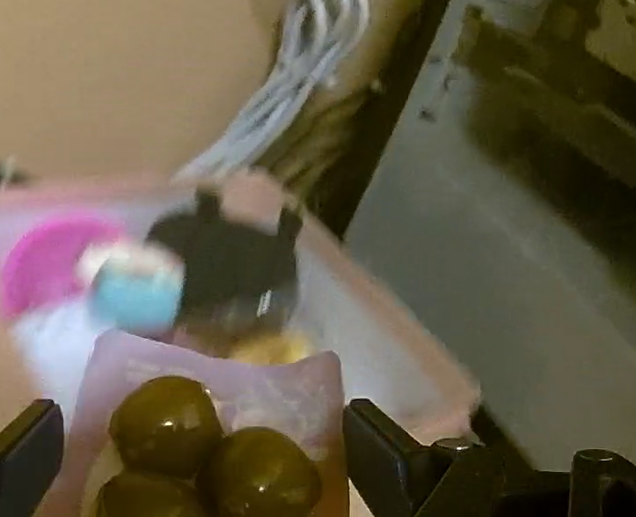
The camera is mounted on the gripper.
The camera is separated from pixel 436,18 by three hundred sixty-four millimetres.
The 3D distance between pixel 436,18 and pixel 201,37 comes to one hundred forty millimetres.
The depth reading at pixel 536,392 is three hundred thirty millimetres.
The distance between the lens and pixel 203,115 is four hundred twelve millimetres.
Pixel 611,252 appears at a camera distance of three hundred five millimetres.
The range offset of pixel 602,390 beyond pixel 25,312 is forty-five millimetres.
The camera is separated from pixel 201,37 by three hundred seventy-six millimetres.
